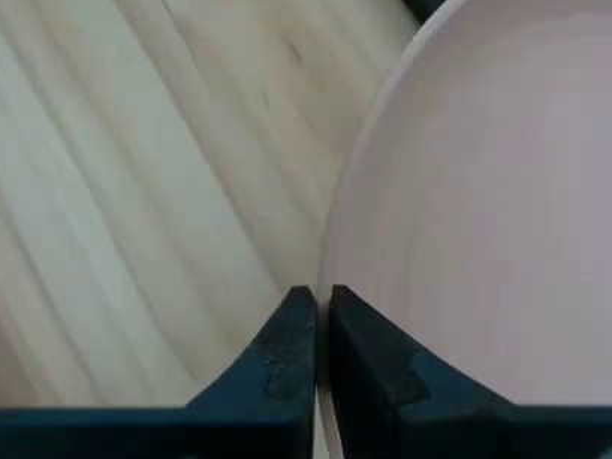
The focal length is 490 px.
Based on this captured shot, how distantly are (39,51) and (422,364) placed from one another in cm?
24.7

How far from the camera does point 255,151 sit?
237mm

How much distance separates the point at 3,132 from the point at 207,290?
0.125 metres

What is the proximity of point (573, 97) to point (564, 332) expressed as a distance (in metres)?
0.064

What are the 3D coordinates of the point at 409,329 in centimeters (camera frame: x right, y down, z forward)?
(2.6, 2.5, 12.5)

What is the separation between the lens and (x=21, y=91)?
229mm

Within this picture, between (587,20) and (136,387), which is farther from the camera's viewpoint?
(136,387)

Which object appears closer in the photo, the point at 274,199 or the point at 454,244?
the point at 454,244

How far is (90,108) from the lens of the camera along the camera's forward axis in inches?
9.12

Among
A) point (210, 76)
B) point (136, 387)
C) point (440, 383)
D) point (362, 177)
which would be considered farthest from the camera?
point (210, 76)

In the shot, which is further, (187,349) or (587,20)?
(187,349)

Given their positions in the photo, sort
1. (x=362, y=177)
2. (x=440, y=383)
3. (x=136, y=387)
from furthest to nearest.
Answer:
(x=136, y=387) → (x=362, y=177) → (x=440, y=383)

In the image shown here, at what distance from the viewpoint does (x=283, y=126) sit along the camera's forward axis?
0.241 metres

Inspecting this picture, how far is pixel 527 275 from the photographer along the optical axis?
0.135 metres

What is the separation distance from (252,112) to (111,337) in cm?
12.5

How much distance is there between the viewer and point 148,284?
220mm

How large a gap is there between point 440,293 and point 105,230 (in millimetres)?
160

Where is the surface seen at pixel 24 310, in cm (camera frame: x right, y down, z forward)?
(-12.7, 3.6, 21.2)

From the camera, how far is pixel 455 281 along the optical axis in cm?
12.9

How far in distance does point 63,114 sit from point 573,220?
0.220 metres

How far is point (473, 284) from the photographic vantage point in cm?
13.1

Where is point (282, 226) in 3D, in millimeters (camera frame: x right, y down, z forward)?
(-12, -1, 232)

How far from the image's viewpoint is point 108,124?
231mm
